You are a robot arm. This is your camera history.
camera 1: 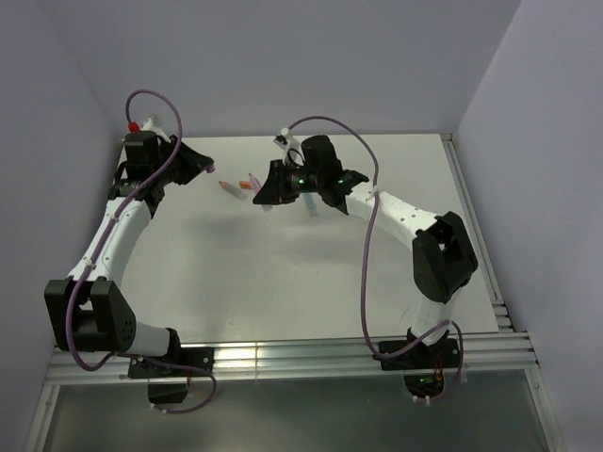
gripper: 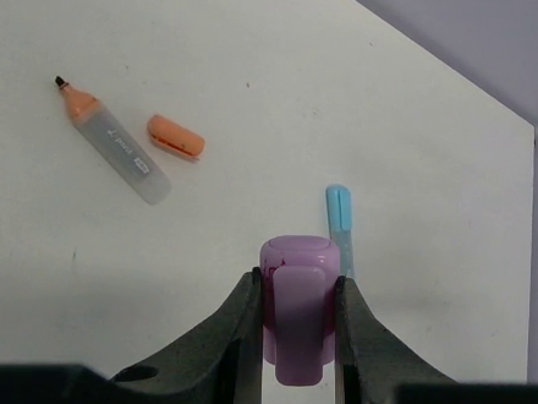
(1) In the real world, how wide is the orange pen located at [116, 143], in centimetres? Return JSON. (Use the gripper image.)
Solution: {"result_cm": 2.5}
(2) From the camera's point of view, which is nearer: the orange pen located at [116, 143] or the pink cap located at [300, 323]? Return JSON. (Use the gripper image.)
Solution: {"result": "pink cap"}
